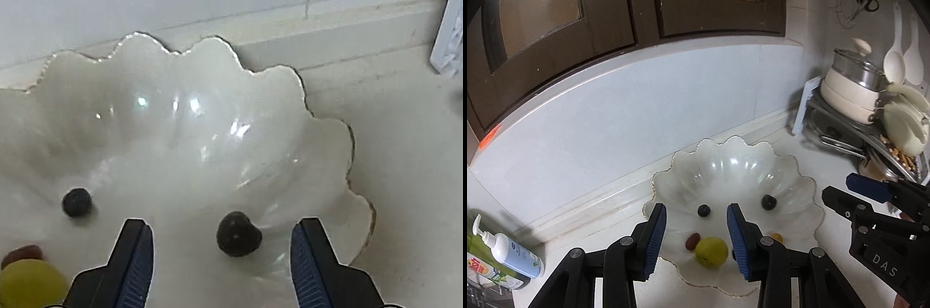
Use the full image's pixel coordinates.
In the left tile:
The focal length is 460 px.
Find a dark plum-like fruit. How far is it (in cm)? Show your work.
Position in the image: (239, 233)
Edge pixels: (221, 220), (252, 251)
Size in the image = √((252 − 221)² + (251 − 220)²) = 44 px
Real size ≈ 2.9 cm
Depth = focal length × real size ÷ size in the image = 460 × 2.9 ÷ 44 = 30.3 cm
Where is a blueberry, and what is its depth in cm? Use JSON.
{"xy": [77, 203], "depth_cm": 31.0}
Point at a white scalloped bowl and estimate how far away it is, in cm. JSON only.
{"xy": [140, 103], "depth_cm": 35.2}
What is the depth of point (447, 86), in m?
0.40
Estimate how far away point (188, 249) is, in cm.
29.8
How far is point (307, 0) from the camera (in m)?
0.39
